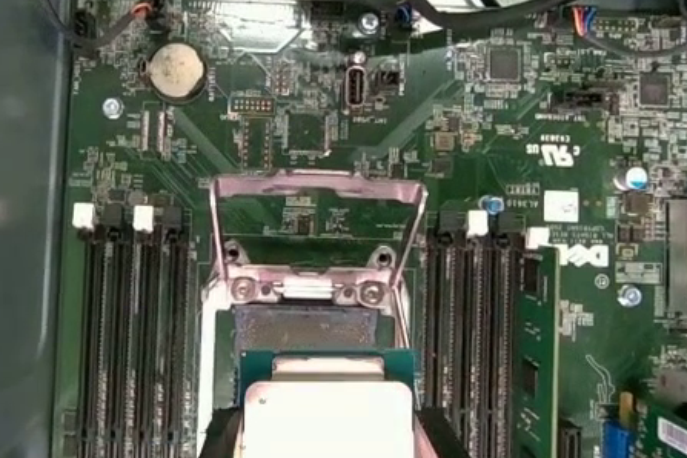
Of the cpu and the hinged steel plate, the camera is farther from the hinged steel plate.
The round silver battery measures 2.1 centimeters across.
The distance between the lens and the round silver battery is 22.2 centimeters.
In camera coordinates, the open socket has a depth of 21.8 centimeters.
